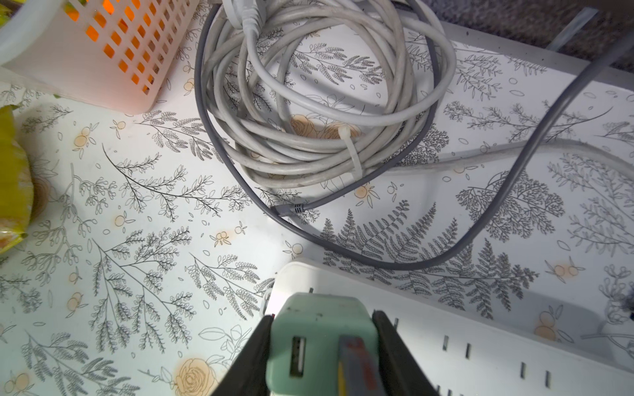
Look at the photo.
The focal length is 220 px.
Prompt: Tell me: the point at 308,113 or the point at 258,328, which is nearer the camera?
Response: the point at 258,328

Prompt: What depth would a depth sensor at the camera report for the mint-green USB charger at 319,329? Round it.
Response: approx. 8 cm

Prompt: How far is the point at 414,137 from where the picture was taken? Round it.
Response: approx. 18 cm

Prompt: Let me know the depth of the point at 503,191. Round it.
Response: approx. 17 cm

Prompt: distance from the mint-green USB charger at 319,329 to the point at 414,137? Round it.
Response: approx. 16 cm

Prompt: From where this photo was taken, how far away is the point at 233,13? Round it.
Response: approx. 19 cm

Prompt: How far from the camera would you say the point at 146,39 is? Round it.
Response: approx. 18 cm

